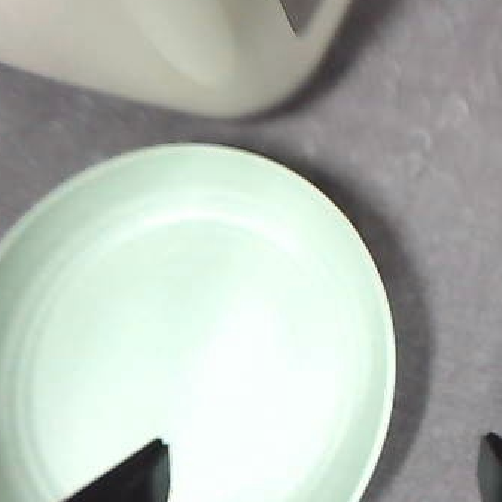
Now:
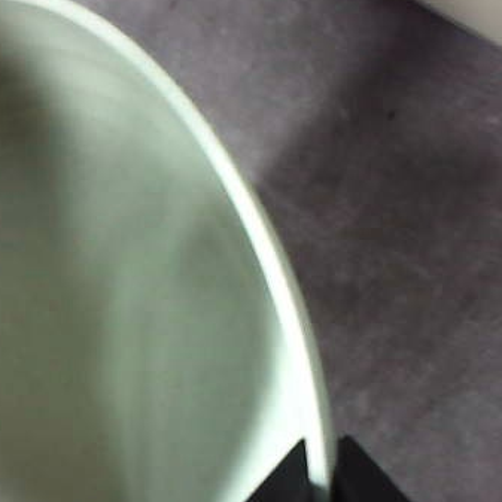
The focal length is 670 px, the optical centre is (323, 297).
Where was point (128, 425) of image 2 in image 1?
out of view
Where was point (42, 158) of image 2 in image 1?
out of view
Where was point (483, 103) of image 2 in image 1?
[43, 114]
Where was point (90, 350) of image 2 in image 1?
out of view
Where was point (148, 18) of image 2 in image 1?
out of view
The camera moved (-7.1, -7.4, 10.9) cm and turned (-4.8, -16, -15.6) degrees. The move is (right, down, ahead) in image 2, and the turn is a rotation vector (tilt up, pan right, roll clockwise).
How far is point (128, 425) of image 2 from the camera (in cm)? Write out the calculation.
Same point in image 1: out of view, so can't triangulate
Estimated depth ≈ 15.1 cm
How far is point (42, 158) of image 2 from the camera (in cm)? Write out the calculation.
Same point in image 1: out of view, so can't triangulate
Estimated depth ≈ 15.7 cm
